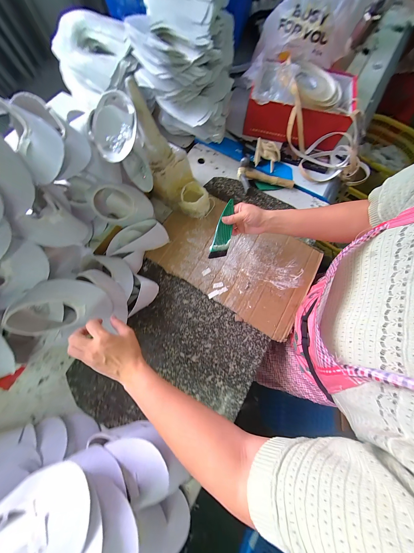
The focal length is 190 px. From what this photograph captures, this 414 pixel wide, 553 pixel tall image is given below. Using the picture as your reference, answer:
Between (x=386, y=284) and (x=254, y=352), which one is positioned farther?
(x=254, y=352)

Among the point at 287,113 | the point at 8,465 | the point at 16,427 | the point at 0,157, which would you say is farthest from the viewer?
the point at 287,113

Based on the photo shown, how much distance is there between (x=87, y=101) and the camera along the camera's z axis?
58.1cm

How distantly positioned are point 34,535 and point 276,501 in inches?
11.68

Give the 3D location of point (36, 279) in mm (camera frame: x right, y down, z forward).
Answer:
(-325, 6, 355)

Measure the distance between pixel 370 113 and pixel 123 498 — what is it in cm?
127.7

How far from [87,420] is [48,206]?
1.507 ft

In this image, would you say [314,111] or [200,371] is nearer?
[200,371]

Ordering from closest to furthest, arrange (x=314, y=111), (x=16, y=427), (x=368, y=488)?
(x=368, y=488) → (x=16, y=427) → (x=314, y=111)

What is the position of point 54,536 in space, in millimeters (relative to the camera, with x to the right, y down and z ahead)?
(-184, 313, 225)

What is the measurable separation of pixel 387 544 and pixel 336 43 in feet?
3.40

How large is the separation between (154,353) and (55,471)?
22.2cm

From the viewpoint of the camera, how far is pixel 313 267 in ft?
1.66

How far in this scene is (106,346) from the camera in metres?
0.28

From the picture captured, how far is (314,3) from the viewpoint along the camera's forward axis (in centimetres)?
50.1

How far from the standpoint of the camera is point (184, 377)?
0.43 meters

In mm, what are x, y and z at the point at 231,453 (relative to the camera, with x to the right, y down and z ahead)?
(28, 200, 211)

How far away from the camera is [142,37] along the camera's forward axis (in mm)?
437

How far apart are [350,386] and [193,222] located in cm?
47.7

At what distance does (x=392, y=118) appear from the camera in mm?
1255

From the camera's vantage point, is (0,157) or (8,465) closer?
(0,157)

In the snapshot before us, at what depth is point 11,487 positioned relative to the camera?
0.31 meters

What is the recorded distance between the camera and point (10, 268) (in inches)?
12.89
